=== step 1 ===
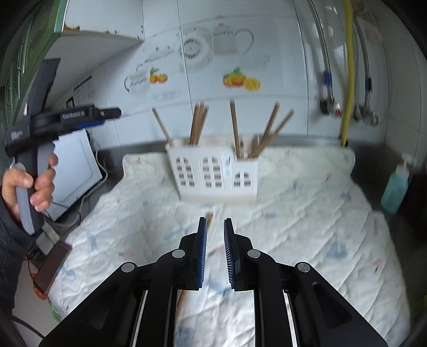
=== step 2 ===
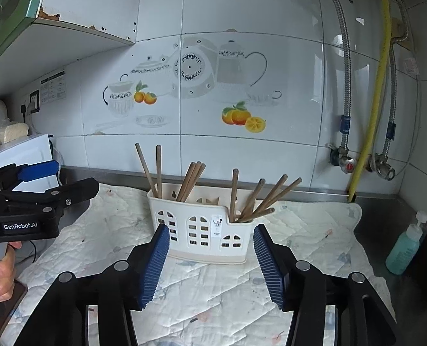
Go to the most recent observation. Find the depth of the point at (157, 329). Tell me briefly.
0.226 m, roughly.
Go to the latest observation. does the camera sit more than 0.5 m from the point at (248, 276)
No
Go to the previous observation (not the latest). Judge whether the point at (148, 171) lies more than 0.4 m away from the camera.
Yes
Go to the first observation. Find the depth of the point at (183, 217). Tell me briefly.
Close to 0.350 m.
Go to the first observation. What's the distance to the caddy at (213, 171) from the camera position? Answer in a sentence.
Its depth is about 0.337 m.
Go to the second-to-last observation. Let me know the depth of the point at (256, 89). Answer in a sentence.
I'd estimate 0.376 m.
